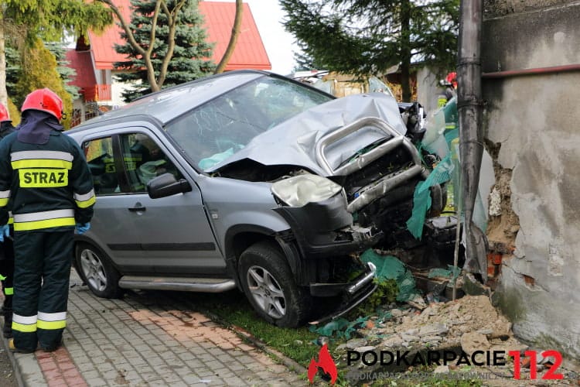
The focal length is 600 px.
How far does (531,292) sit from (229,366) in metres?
2.13

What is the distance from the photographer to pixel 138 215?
5.64 m

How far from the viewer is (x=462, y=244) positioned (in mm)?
4676

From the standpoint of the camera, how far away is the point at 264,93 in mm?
6066

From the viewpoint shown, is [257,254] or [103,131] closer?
[257,254]

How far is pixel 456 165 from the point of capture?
4.59m

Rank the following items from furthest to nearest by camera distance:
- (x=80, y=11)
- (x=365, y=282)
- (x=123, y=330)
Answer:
1. (x=80, y=11)
2. (x=123, y=330)
3. (x=365, y=282)

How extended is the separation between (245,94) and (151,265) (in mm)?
1904

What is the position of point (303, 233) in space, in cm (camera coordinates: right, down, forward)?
(10, 29, 438)

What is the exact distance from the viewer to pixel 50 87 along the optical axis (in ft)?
89.7

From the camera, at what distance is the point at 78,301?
258 inches

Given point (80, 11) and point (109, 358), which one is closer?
point (109, 358)

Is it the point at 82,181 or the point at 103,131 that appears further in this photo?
the point at 103,131

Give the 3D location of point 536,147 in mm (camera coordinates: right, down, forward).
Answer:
(1543, -288, 3785)

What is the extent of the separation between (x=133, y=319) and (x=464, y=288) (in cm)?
312

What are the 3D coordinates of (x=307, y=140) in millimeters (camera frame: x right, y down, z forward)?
(146, -444, 5066)

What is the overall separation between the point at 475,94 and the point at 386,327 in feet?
5.88

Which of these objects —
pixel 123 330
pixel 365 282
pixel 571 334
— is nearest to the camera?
pixel 571 334

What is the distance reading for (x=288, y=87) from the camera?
6.31 m

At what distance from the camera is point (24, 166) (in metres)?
4.66

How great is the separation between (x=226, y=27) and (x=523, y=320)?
1269 inches

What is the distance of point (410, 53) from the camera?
11750 mm

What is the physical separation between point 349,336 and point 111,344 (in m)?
2.00
